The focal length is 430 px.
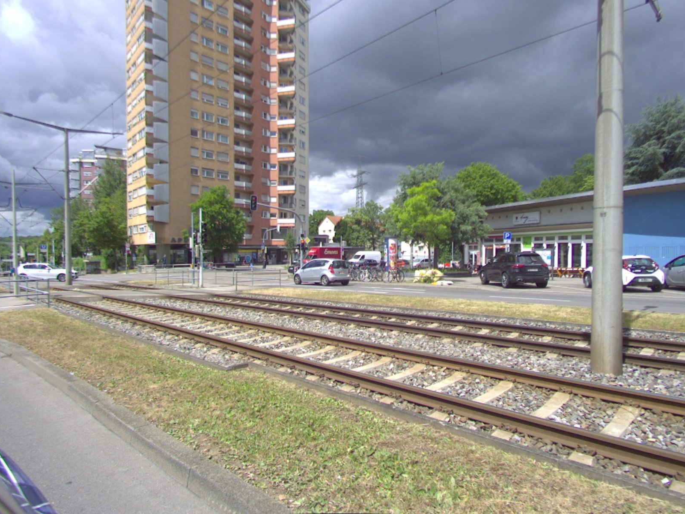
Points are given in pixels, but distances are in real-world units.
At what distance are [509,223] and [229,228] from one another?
34.3 meters

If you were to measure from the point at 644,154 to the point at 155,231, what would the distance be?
6082 centimetres

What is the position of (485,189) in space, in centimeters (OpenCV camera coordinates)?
(1865, -850, 5560)

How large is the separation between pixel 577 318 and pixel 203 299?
563 inches

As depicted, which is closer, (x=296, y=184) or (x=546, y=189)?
(x=546, y=189)

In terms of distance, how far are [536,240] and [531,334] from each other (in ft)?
98.1

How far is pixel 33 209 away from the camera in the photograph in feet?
149

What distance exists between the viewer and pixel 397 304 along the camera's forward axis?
1306cm

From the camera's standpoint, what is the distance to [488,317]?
10199mm

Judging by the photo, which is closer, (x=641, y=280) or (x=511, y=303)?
(x=511, y=303)

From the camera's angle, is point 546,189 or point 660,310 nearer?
point 660,310

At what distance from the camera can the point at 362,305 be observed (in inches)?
522

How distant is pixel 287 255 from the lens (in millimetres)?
74973

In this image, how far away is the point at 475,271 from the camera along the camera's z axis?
42015 mm

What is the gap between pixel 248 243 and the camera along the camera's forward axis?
7013 centimetres

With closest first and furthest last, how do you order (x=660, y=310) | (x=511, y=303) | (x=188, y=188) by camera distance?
(x=660, y=310), (x=511, y=303), (x=188, y=188)

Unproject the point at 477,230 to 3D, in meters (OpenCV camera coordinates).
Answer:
(10.63, -2.01, 33.59)

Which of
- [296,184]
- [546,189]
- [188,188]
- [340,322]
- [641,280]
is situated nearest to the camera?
[340,322]

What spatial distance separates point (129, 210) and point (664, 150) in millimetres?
74102

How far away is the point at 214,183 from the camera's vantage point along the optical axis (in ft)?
216

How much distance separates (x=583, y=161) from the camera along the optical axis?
70.5m

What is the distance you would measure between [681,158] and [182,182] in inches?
2439

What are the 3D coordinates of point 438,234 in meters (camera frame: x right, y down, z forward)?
(5.50, -1.27, 24.44)
